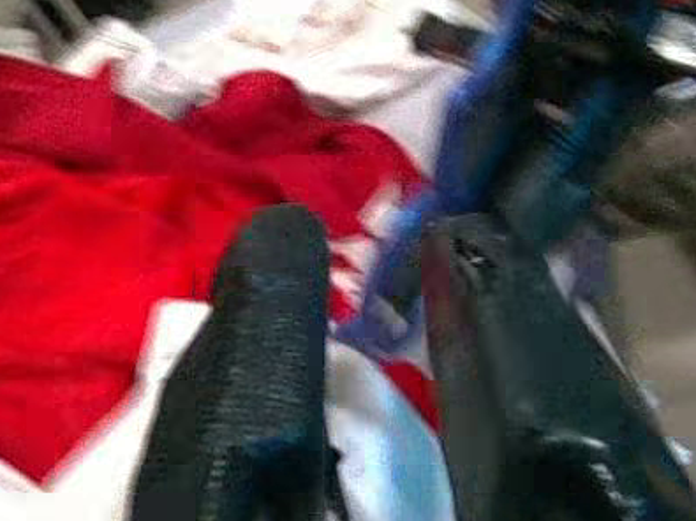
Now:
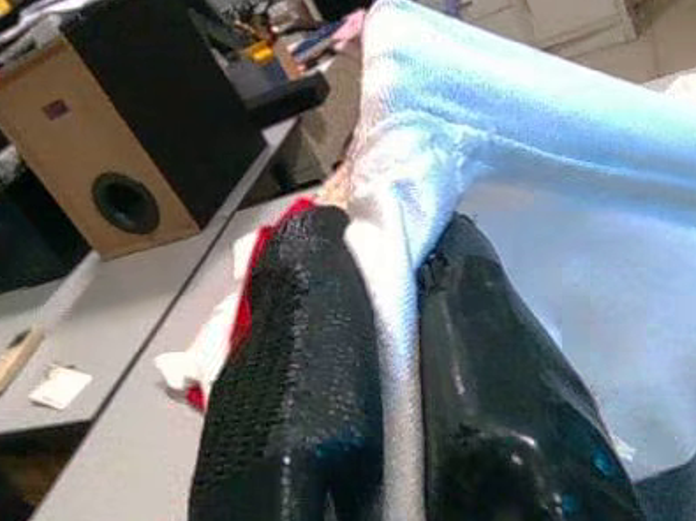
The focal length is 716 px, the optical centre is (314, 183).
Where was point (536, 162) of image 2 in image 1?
moved
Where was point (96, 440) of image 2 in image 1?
out of view
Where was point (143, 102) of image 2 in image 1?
out of view
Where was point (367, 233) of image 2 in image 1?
moved
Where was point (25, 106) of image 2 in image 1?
out of view
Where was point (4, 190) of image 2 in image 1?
out of view
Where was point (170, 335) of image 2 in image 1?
out of view
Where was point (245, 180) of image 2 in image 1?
out of view
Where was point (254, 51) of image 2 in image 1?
out of view
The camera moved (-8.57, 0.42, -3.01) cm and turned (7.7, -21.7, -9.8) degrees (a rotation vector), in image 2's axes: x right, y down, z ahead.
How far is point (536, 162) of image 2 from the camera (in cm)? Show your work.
Same point in image 1: it moved, so can't triangulate
Depth by eye ≈ 9.9 cm
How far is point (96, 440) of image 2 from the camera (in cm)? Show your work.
Same point in image 1: out of view, so can't triangulate
Depth by eye ≈ 71.9 cm
